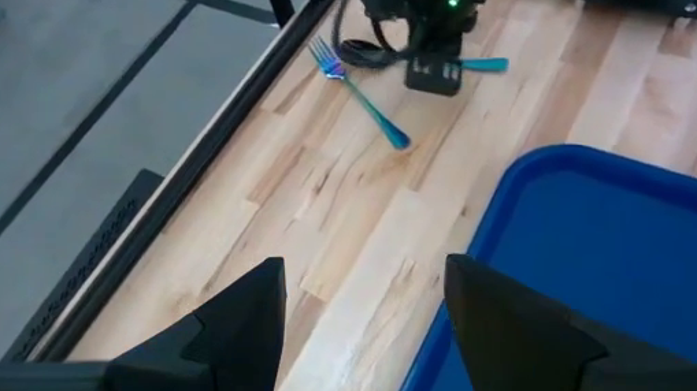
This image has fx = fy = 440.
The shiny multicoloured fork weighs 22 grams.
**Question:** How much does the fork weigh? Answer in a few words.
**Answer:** 22 grams

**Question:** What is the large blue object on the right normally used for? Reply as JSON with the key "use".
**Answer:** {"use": "carrying or holding items"}

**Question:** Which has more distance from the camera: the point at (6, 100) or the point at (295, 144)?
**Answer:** The point at (6, 100) is farther.

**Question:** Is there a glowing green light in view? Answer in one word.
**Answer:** Yes

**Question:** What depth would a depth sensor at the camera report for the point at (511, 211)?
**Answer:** Looks like 17.8 inches.

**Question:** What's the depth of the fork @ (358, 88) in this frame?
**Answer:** The camera is 22.3 inches from the fork @ (358, 88).

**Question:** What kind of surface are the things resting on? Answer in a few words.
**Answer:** A light wooden tabletop

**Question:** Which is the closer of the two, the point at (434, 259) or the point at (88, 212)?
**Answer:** the point at (434, 259)

